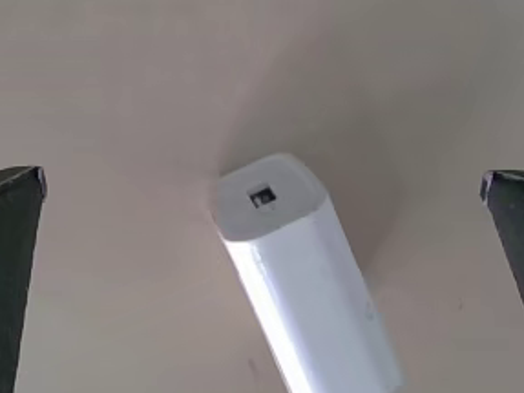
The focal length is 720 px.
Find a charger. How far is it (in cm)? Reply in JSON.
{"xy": [305, 287], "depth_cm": 15.1}
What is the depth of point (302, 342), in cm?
15.1
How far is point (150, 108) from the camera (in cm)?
16.6
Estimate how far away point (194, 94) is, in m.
0.17
